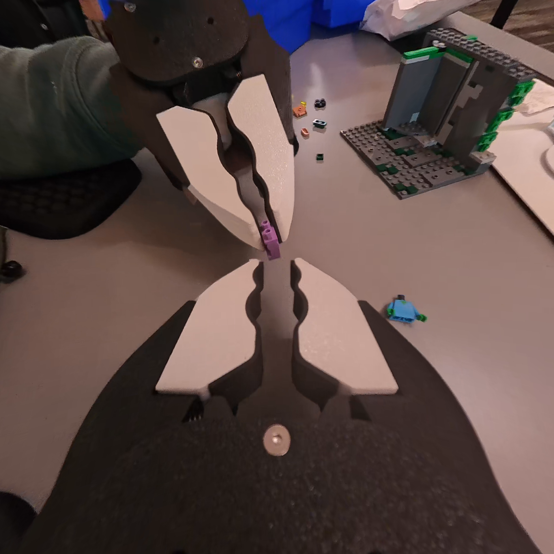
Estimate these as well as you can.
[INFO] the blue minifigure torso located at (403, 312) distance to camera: 0.162 m
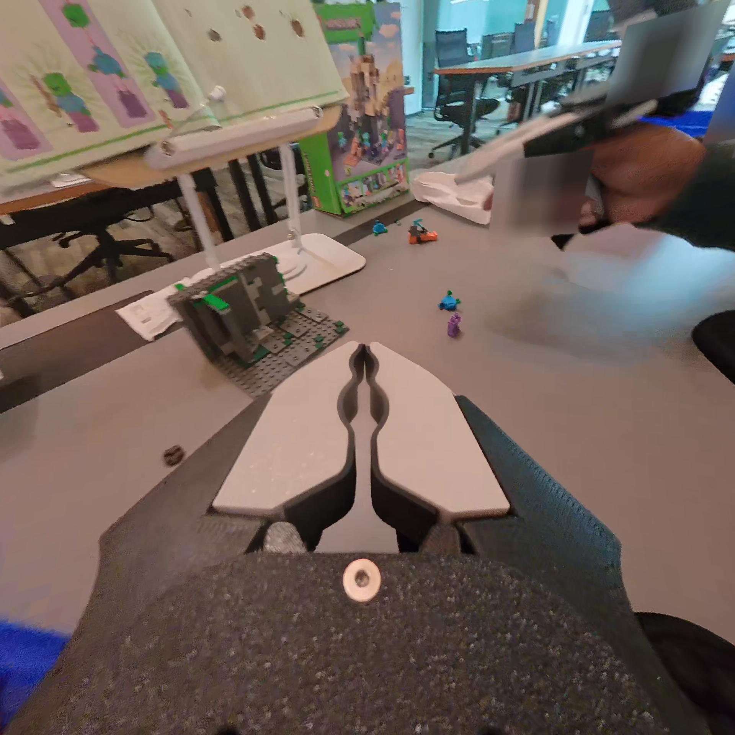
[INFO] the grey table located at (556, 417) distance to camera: 0.247 m
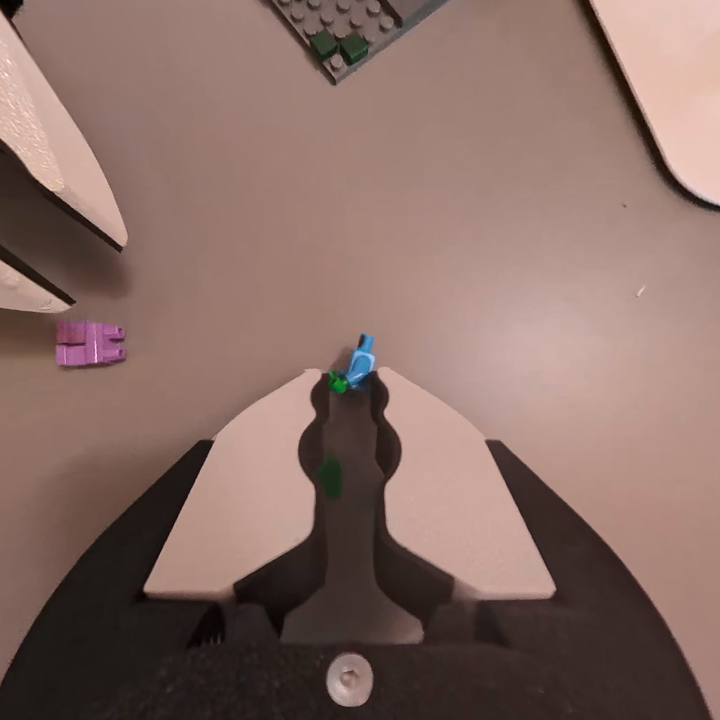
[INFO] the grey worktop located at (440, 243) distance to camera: 0.159 m
